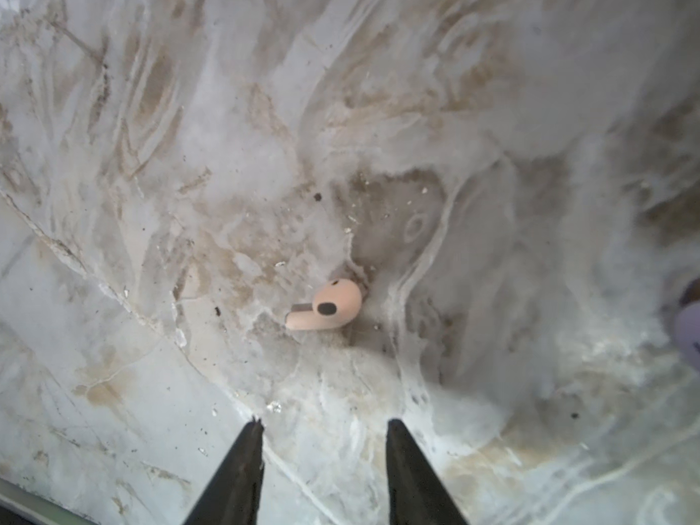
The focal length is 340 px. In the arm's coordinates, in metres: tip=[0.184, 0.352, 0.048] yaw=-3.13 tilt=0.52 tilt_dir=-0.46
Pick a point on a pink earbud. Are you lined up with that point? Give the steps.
Pink earbud: pixel (327, 307)
Where the gripper would land: (359, 377)
Gap right in the picture ≈ -0.012 m
Gap up in the picture ≈ 0.024 m
Picture right, in the arm's axes = (cos(yaw), sin(yaw)) = (cos(-3.13), sin(-3.13)) = (-1.000, -0.012)
Picture up, in the arm's axes = (-sin(yaw), cos(yaw)) = (0.012, -1.000)
Move = gap right * picture right + gap up * picture up = -0.012 * (-1.000, -0.012) + 0.024 * (0.012, -1.000) = (0.012, -0.024) m
Goal = tip + move = (0.184, 0.352) + (0.012, -0.024) = (0.196, 0.328) m
Distance to move = sqrt(0.012^2 + (-0.024)^2) = 0.027 m
Lined up (within 0.02 m)? 0.027 >= 0.02, so no
